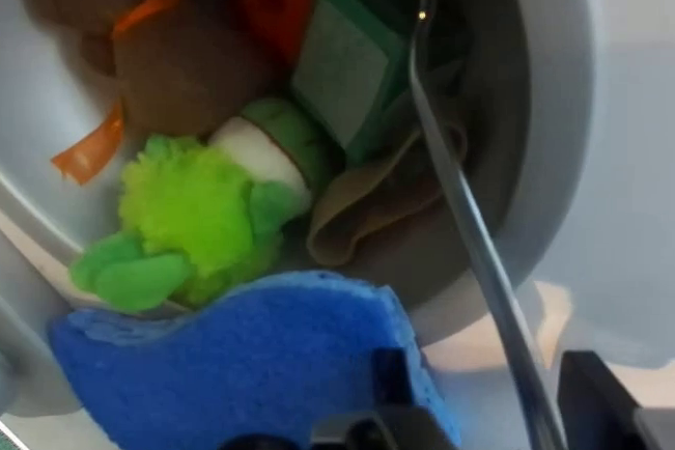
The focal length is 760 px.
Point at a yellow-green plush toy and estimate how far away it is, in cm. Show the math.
Position in the image: (214, 197)
Opposite edges: (133, 313), (277, 98)
Apparent size = √((277 - 133)² + (313 - 98)²) = 259 px
Physical size ≈ 6.8 cm
Distance from the camera = focal length × physical size / apparent size = 760 × 6.8 / 259 = 20.0 cm
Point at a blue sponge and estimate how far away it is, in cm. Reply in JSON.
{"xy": [250, 368], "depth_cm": 19.1}
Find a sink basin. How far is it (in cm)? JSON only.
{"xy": [6, 93], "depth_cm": 19.7}
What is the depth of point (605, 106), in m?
0.13
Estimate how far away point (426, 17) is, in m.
0.16
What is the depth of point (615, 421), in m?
0.14
